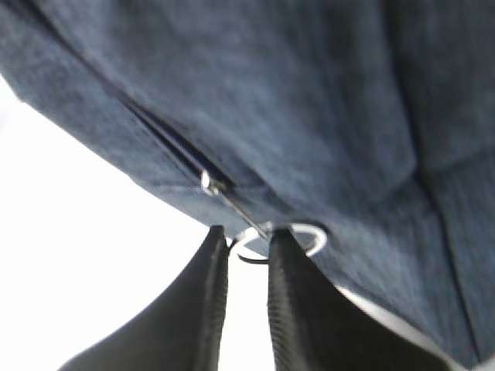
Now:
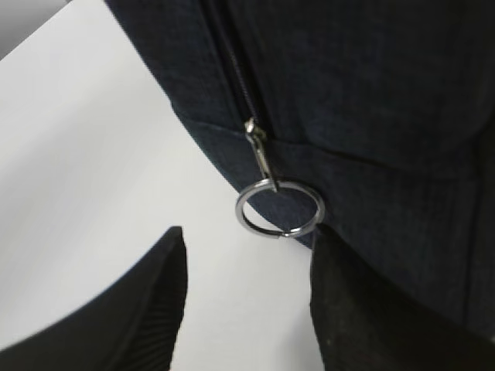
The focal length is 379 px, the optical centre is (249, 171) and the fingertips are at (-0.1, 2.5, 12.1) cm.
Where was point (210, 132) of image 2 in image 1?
[173, 193]
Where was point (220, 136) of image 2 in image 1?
[184, 195]
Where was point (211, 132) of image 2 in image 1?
[174, 193]
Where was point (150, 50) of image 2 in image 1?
[88, 138]
